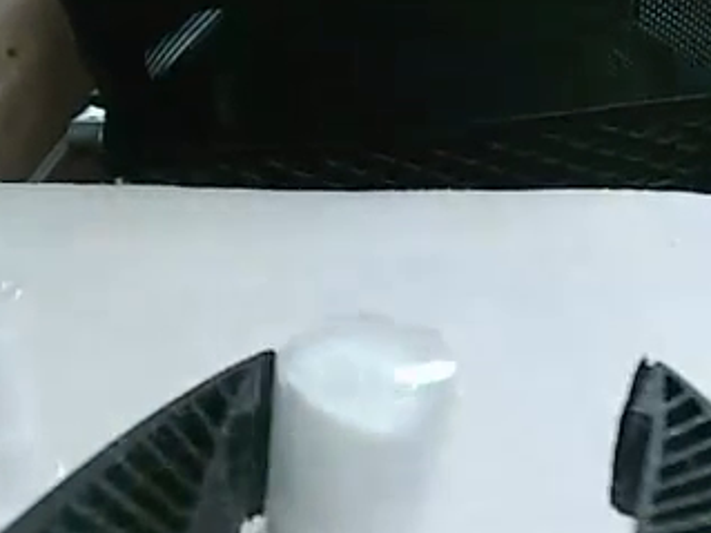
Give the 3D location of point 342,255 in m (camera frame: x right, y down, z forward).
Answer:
(-0.005, -0.004, 0.387)

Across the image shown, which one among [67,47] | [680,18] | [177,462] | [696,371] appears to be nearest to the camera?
[177,462]

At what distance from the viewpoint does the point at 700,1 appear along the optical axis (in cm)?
54.0

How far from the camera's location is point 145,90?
2.159ft

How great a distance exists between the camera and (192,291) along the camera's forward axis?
375 millimetres

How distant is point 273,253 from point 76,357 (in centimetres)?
8.5

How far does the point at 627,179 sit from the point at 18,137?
101.7 cm

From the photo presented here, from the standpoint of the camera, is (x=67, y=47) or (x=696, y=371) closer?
(x=696, y=371)

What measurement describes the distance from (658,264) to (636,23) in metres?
0.231

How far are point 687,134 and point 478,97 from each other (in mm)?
126

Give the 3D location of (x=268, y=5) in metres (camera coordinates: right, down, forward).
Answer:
(-0.051, -0.153, 0.588)

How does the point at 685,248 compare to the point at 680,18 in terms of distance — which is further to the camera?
the point at 680,18

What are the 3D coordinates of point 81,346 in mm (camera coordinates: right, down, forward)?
(-96, 28, 353)

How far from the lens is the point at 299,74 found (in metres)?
0.620

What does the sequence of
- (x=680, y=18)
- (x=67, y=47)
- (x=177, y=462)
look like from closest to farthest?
(x=177, y=462), (x=680, y=18), (x=67, y=47)

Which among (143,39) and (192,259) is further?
(143,39)

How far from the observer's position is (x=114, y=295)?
37.5cm

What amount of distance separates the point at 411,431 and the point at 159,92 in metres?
0.573

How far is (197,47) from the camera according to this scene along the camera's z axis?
2.048ft

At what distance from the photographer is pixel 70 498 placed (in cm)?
10.2

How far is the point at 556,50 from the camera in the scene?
57.4cm

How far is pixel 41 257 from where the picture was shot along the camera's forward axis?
1.311 feet

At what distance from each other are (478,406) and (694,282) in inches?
3.96
